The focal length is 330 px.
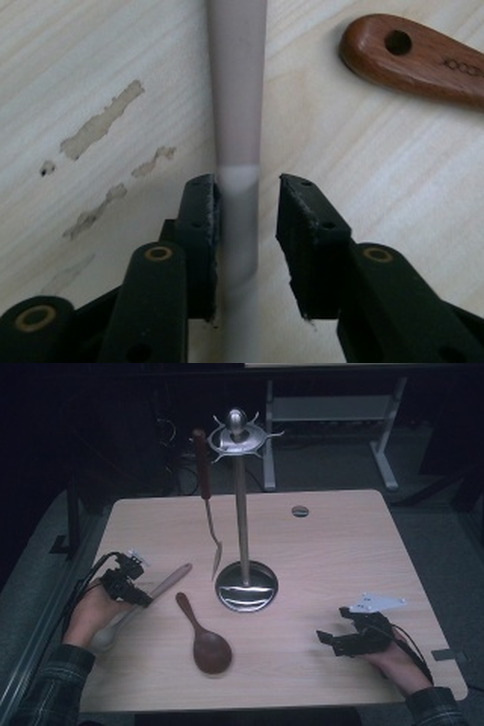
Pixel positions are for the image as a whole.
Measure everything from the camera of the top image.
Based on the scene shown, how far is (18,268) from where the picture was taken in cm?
11.4

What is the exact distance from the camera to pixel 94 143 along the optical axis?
4.66 inches

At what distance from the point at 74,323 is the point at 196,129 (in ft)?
0.26

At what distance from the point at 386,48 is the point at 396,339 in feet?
0.33

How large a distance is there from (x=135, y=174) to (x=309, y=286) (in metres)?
0.07

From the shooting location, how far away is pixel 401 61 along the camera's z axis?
0.12m

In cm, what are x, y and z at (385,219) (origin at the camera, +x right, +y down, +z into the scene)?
(5.5, 1.5, 13.0)

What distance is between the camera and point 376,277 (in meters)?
0.07

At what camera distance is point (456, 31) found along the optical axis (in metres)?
0.14

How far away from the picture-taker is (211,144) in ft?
0.40

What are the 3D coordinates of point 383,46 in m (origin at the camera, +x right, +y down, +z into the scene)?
(0.049, -0.047, 0.117)

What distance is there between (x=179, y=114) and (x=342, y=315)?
0.09 m

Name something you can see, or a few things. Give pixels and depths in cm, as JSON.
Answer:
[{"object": "light spatula", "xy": [236, 91], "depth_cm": 9.5}]

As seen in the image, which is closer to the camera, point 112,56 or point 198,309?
point 198,309

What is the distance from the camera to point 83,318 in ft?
0.20

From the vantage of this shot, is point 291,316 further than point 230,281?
Yes

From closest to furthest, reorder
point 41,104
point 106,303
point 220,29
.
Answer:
1. point 106,303
2. point 220,29
3. point 41,104

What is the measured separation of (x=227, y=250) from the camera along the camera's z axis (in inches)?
3.90
